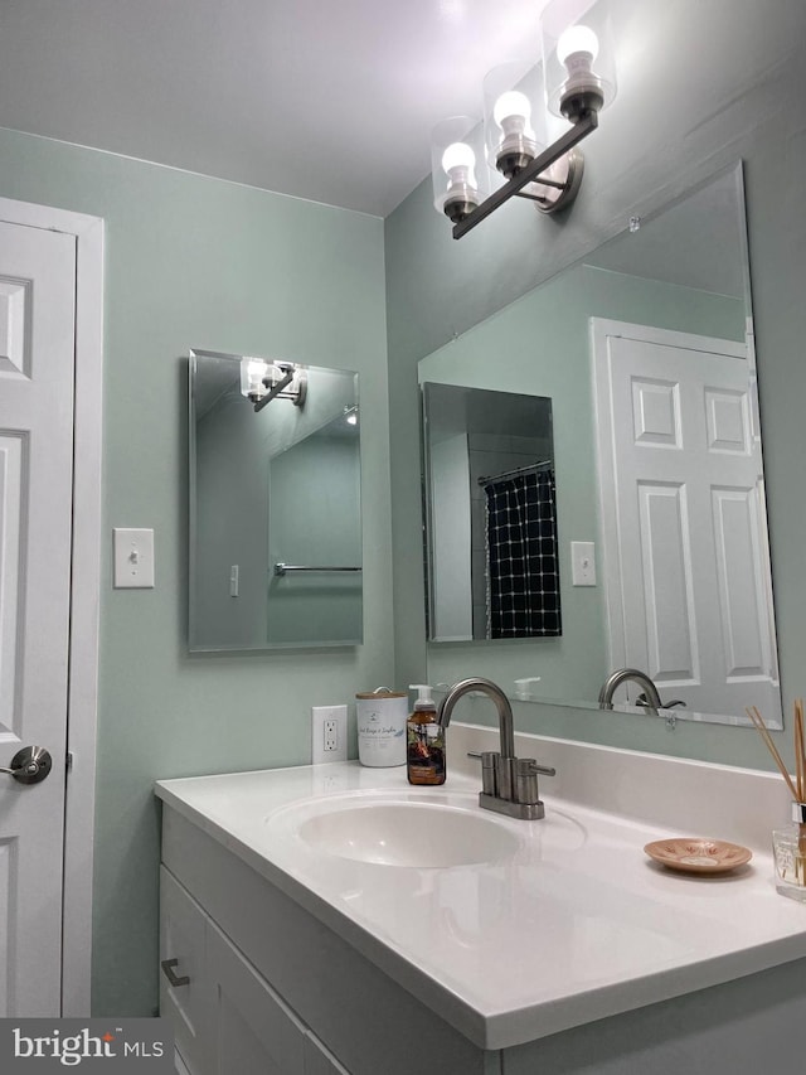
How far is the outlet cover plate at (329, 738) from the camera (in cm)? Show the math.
Endpoints: (330, 705), (329, 763)
Physical span ≈ 13.5 cm
Span in the image = √((330 - 329)² + (763 - 705)²) = 58 px
Focal length ≈ 800 px
Depth = focal length × physical span / span in the image = 800 × 13.5 / 58 = 186.2 cm
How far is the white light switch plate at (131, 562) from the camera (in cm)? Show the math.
Endpoints: (133, 527), (133, 590)
Physical span ≈ 13.4 cm
Span in the image = 590 - 527 = 63 px
Depth = focal length × physical span / span in the image = 800 × 13.4 / 63 = 170.2 cm
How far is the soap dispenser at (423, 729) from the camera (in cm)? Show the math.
Endpoints: (423, 684), (426, 786)
Physical span ≈ 20.0 cm
Span in the image = √((426 - 423)² + (786 - 684)²) = 102 px
Depth = focal length × physical span / span in the image = 800 × 20.0 / 102 = 156.9 cm
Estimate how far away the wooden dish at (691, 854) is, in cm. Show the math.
Endpoints: (646, 856), (752, 856)
Physical span ≈ 13.4 cm
Span in the image = 752 - 646 = 106 px
Depth = focal length × physical span / span in the image = 800 × 13.4 / 106 = 101.1 cm
